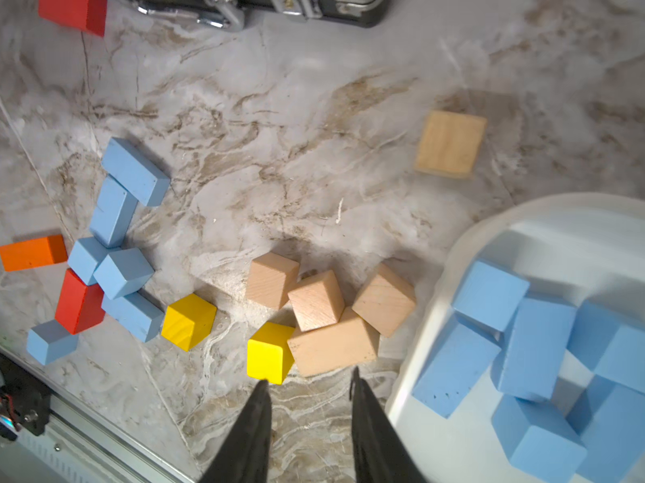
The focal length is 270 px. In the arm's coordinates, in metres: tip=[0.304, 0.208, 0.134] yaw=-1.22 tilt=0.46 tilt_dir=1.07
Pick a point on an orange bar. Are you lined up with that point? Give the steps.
Orange bar: at (34, 253)
Going straight down, the gripper lands at: (355, 307)
Gap right in the image ~ -0.351 m
Gap up in the image ~ 0.012 m
Image right, in the arm's axes = (cos(yaw), sin(yaw)) = (cos(-1.22), sin(-1.22)) = (0.344, -0.939)
Image up, in the arm's axes = (-sin(yaw), cos(yaw)) = (0.939, 0.344)
Move = gap right * image right + gap up * image up = -0.351 * (0.344, -0.939) + 0.012 * (0.939, 0.344) = (-0.109, 0.334) m
Target = tip + move = (0.304, 0.208) + (-0.109, 0.334) = (0.195, 0.542) m
Length of the move = sqrt((-0.109)**2 + 0.334**2) = 0.351 m
Lined up (within 0.02 m)? 0.351 >= 0.02, so no
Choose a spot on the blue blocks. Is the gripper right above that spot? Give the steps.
Blue blocks: at (534, 347)
Going straight down, the gripper lands at: (355, 307)
Gap right in the image ~ 0.104 m
Gap up in the image ~ -0.016 m
Image right, in the arm's axes = (cos(yaw), sin(yaw)) = (cos(-1.22), sin(-1.22)) = (0.344, -0.939)
Image up, in the arm's axes = (-sin(yaw), cos(yaw)) = (0.939, 0.344)
Move = gap right * image right + gap up * image up = 0.104 * (0.344, -0.939) + (-0.016) * (0.939, 0.344) = (0.021, -0.103) m
Target = tip + move = (0.304, 0.208) + (0.021, -0.103) = (0.325, 0.105) m
Length of the move = sqrt(0.021**2 + (-0.103)**2) = 0.105 m
Lined up (within 0.02 m)? 0.105 >= 0.02, so no
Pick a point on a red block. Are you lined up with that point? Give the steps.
Red block: at (79, 300)
Going straight down, the gripper lands at: (355, 307)
Gap right in the image ~ -0.265 m
Gap up in the image ~ -0.024 m (measured parallel to the ground, though from here the point appears above the landing spot)
Image right, in the arm's axes = (cos(yaw), sin(yaw)) = (cos(-1.22), sin(-1.22)) = (0.344, -0.939)
Image up, in the arm's axes = (-sin(yaw), cos(yaw)) = (0.939, 0.344)
Move = gap right * image right + gap up * image up = -0.265 * (0.344, -0.939) + (-0.024) * (0.939, 0.344) = (-0.114, 0.241) m
Target = tip + move = (0.304, 0.208) + (-0.114, 0.241) = (0.190, 0.449) m
Length of the move = sqrt((-0.114)**2 + 0.241**2) = 0.267 m
Lined up (within 0.02 m)? 0.267 >= 0.02, so no
